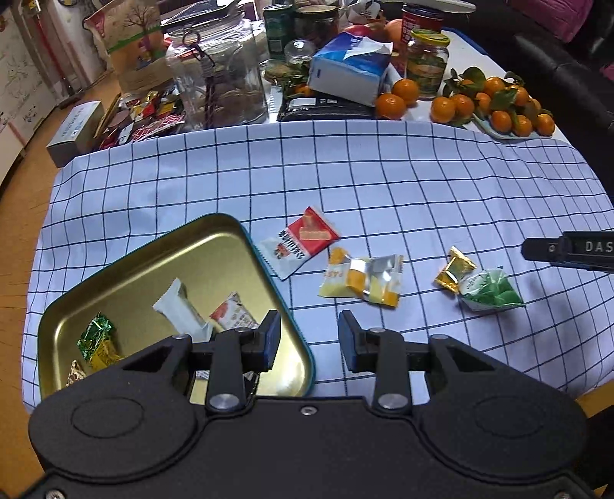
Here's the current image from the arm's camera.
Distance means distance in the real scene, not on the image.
How far off is point column 324, row 372 from point column 420, row 192?
22.9 cm.
Checking: how far is point column 324, row 372 from my camera right now?
23.1 cm.
Say the depth of point column 336, row 380.
22.7 cm.
Which object lies further away from the lens, point column 446, row 282 or point column 420, row 192?
Point column 420, row 192.
Is point column 448, row 172 less than 20 cm away from where the picture was taken?
No.
Measure how far point column 450, row 318 and point column 446, row 282 are from each other.
3.5 cm.
Quick one: depth of point column 450, row 318?
24.6 cm.
What's the z-distance of point column 533, row 123 from the camera?
35.8 cm.
